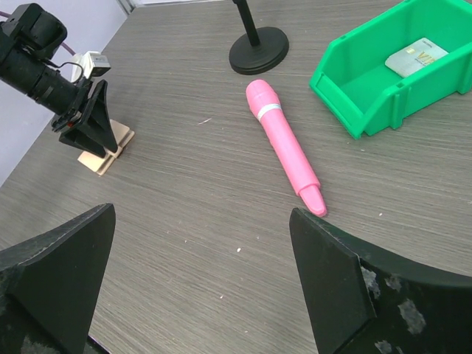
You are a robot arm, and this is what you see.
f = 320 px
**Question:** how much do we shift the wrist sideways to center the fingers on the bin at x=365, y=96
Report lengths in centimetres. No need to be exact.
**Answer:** Around 23 centimetres to the right.

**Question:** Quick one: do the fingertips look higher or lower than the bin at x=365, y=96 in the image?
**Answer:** In the image, the fingertips appear lower than the bin at x=365, y=96.

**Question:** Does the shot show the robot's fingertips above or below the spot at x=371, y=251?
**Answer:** The robot's fingertips appear above the spot at x=371, y=251 in the shot.

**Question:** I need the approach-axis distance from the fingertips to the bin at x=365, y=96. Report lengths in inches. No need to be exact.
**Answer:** 11 inches ahead.

